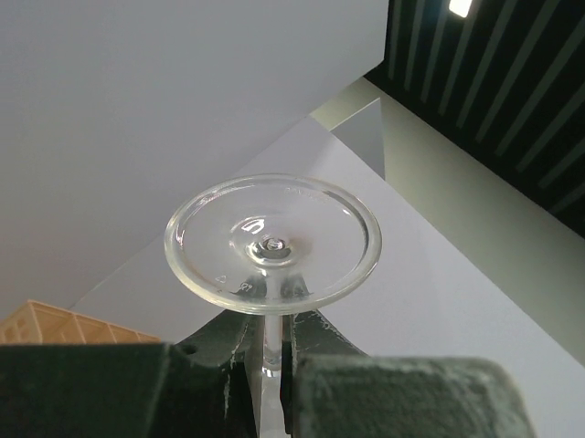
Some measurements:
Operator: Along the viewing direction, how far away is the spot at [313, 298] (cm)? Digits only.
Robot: 9.3
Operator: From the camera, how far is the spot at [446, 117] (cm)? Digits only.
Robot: 233.5
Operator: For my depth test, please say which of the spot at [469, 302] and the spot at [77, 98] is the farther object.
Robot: spot at [469, 302]
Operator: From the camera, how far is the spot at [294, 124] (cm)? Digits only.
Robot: 97.1
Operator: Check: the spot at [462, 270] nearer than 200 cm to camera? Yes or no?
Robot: yes
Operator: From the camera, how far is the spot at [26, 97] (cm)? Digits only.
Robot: 51.6
